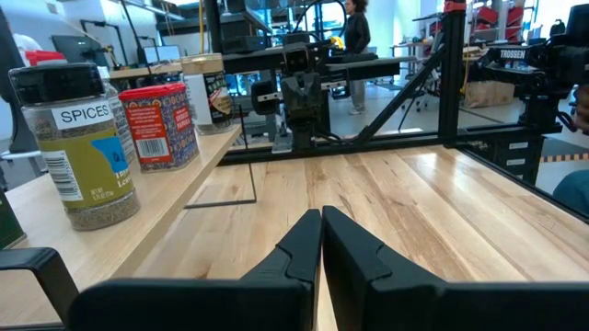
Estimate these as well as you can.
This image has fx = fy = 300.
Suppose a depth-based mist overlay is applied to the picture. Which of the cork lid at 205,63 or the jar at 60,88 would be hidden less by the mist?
The jar
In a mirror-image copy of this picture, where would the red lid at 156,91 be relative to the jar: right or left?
Left
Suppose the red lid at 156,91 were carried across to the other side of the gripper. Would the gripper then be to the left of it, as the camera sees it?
Yes
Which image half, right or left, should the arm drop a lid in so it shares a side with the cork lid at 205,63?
Left
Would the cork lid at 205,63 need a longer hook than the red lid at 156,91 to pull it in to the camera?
Yes
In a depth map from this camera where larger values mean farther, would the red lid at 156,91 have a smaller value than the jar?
No
